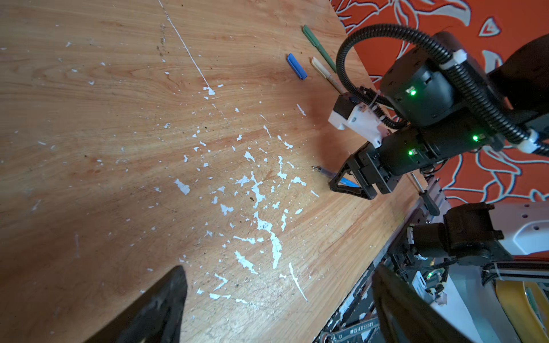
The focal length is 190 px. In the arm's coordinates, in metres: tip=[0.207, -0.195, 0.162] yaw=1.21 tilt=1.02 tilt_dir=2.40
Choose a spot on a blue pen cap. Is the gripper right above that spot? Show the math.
Blue pen cap: pixel (292, 61)
Going straight down, the gripper lands at: (205, 270)
Gap right in the image: about 0.118 m
Gap up in the image: about 0.366 m
Image right, in the arm's axes = (cos(yaw), sin(yaw)) = (cos(1.21), sin(1.21)) = (0.353, 0.936)
Image up, in the arm's axes = (-sin(yaw), cos(yaw)) = (-0.936, 0.353)
Move = gap right * image right + gap up * image up = 0.118 * (0.353, 0.936) + 0.366 * (-0.936, 0.353) = (-0.301, 0.240) m
New position = tip + move = (0.207, -0.195) + (-0.301, 0.240) = (-0.094, 0.045) m
Length of the move = sqrt((-0.301)^2 + 0.240^2) = 0.385 m
Lined up (within 0.02 m)? 0.385 >= 0.02, so no
